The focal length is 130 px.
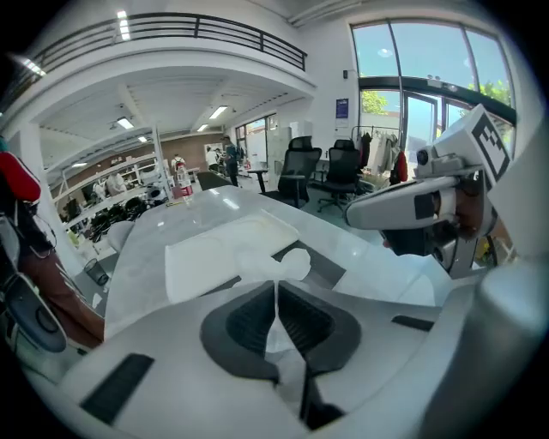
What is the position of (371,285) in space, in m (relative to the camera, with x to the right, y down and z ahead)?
(0.204, 0.141, 0.215)

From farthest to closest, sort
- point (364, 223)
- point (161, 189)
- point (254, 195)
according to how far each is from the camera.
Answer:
point (161, 189)
point (254, 195)
point (364, 223)

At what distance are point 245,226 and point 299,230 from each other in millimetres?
183

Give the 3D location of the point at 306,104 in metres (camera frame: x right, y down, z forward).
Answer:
(0.834, -2.978, 2.651)

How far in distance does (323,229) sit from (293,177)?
74.3cm

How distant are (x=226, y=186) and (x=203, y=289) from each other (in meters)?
0.855

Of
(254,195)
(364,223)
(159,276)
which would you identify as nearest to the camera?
(364,223)

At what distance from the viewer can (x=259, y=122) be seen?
404.1cm

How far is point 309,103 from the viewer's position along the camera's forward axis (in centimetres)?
258.9

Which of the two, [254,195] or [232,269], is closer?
[232,269]

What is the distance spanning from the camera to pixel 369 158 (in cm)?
229.0

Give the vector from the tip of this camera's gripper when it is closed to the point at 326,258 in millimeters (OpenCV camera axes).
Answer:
(86, 19, 110)

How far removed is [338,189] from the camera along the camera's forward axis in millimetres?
1792

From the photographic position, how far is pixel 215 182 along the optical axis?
1.160 meters

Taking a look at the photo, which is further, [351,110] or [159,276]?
[351,110]

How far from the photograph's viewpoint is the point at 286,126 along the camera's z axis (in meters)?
3.376

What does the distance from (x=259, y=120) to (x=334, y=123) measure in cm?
282.9

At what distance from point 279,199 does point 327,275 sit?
3.769 ft

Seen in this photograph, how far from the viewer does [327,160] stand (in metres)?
2.759

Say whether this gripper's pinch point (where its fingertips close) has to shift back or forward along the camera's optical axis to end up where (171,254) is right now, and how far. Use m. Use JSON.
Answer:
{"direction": "forward", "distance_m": 0.091}

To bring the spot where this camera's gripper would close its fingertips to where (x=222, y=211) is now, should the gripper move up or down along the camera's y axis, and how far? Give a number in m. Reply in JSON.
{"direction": "up", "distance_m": 0.086}

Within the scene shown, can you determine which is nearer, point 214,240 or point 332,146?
point 214,240

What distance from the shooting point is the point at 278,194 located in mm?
1465

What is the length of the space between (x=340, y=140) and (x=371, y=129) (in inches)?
40.53

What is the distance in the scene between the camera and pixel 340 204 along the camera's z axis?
2229 mm

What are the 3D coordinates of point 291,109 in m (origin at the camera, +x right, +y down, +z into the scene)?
(0.476, -3.120, 3.015)

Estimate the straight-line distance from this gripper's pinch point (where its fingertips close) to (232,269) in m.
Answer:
0.111
